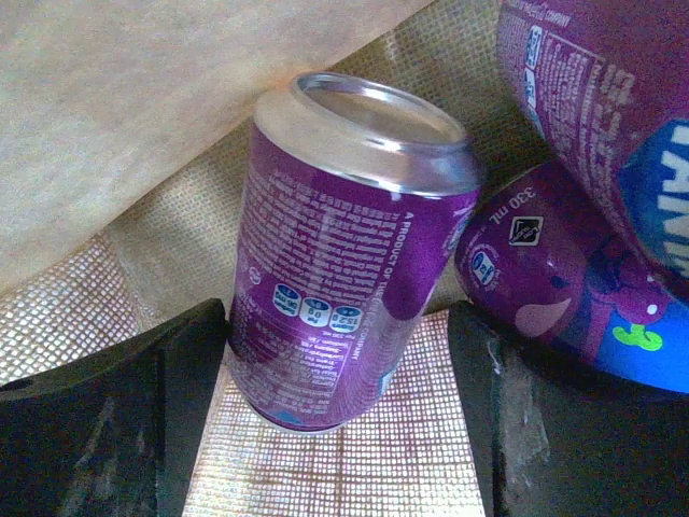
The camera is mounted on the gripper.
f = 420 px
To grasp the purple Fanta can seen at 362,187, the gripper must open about 54 mm.
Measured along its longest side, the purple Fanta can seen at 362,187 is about 101 mm.
